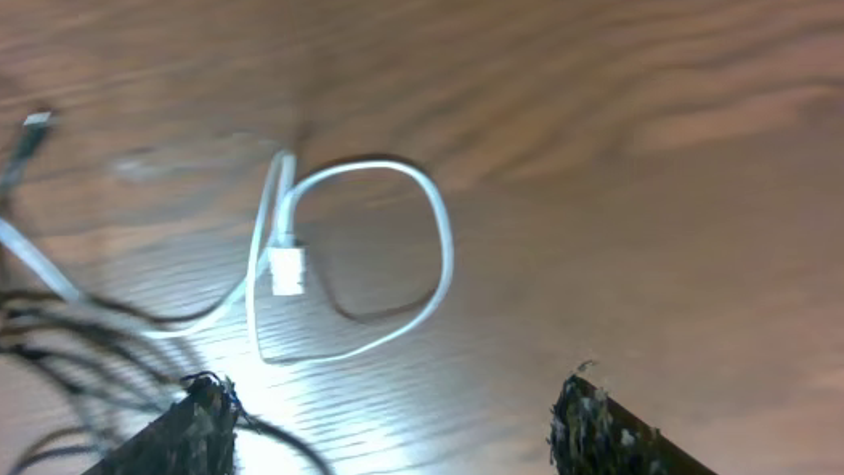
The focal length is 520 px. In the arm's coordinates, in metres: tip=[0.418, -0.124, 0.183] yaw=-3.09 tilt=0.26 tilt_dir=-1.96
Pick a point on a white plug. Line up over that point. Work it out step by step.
White plug: pixel (284, 255)
Where the gripper would land: (343, 237)
Offset right in the picture ≈ -0.032 m
Offset up in the picture ≈ -0.009 m
Picture right, in the arm's axes = (cos(yaw), sin(yaw)) = (cos(-3.09), sin(-3.09)) = (-0.999, -0.052)
Picture up, in the arm's axes = (-sin(yaw), cos(yaw)) = (0.052, -0.999)
Move = offset right · picture right + offset up · picture up = -0.032 · (-0.999, -0.052) + (-0.009) · (0.052, -0.999) = (0.032, 0.011) m
New position = tip + move = (0.418, -0.124) + (0.032, 0.011) = (0.450, -0.113) m
Distance to move = √(0.032² + 0.011²) = 0.034 m
Lined up already (within 0.02 m)? 0.034 ≥ 0.02, so no
